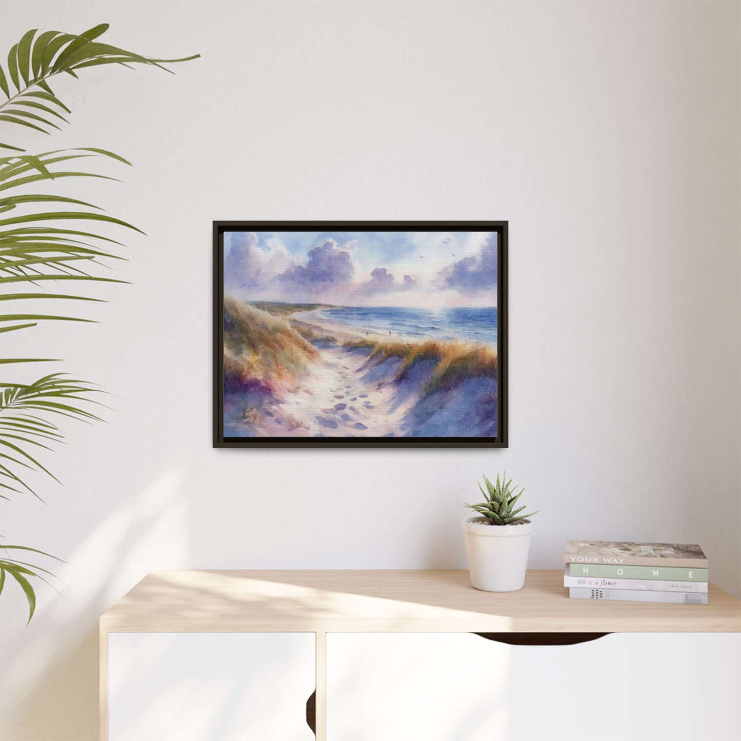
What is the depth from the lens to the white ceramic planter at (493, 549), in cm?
155.5
